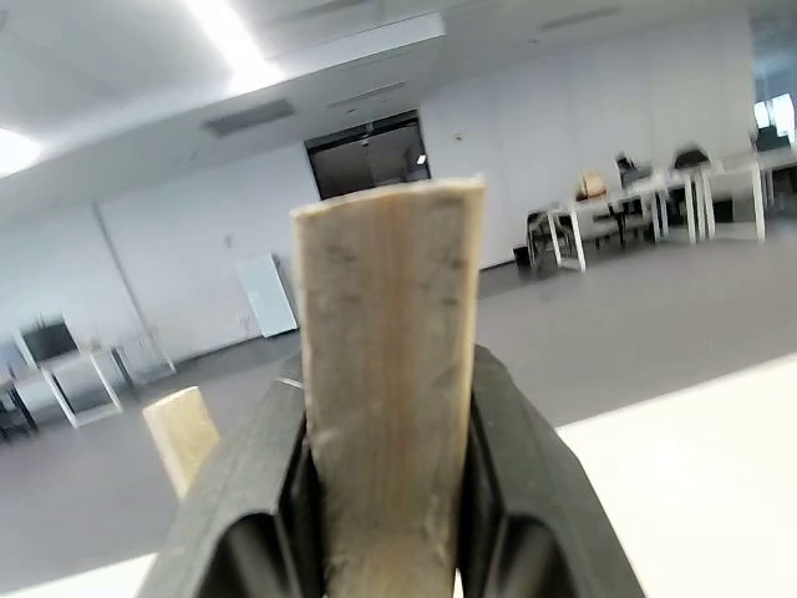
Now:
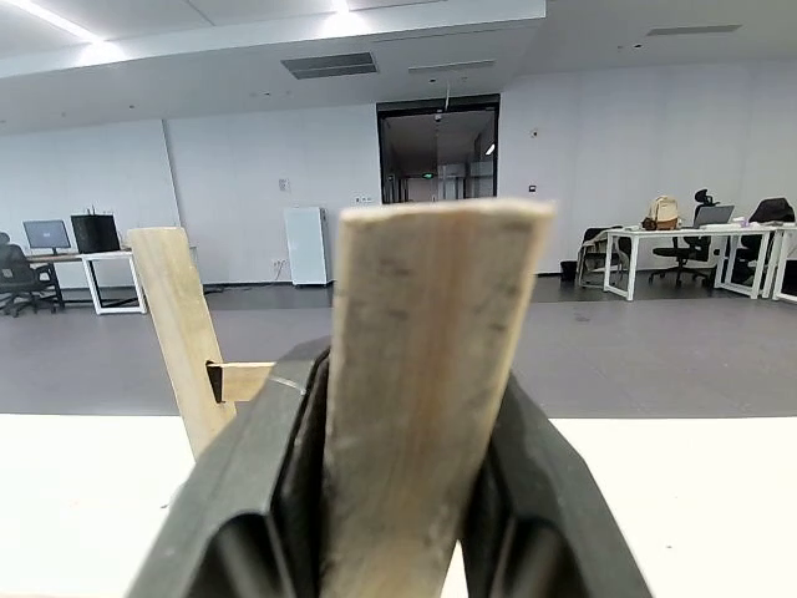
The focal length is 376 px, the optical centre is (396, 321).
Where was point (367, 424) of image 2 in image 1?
moved
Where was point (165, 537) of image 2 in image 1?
on the gripper
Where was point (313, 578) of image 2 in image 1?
on the gripper
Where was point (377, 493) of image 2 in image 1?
moved
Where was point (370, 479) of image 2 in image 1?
moved
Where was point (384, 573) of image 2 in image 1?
moved
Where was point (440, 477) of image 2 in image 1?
moved
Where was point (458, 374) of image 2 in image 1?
moved
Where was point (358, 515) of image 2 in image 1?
moved
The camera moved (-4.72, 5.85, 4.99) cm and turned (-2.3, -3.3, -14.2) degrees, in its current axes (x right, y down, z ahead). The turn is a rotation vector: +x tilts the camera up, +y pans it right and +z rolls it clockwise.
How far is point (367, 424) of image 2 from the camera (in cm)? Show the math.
Same point in image 1: it moved, so can't triangulate
Depth ≈ 6.1 cm
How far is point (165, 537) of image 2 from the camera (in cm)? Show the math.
Same point in image 1: it moves with the camera, so can't triangulate
Depth ≈ 5.2 cm
